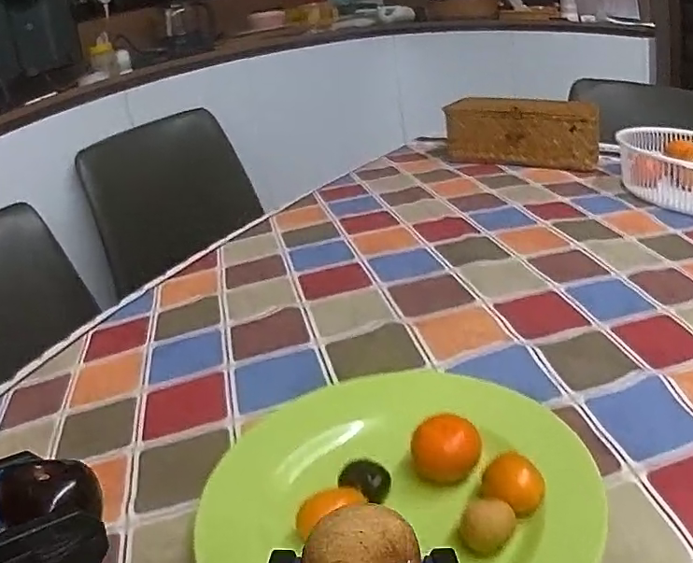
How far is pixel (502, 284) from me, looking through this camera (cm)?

53.1cm

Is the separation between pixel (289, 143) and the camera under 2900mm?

yes

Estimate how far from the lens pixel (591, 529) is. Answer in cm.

24.2cm

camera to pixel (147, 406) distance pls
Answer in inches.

16.9in

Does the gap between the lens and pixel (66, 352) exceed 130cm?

no

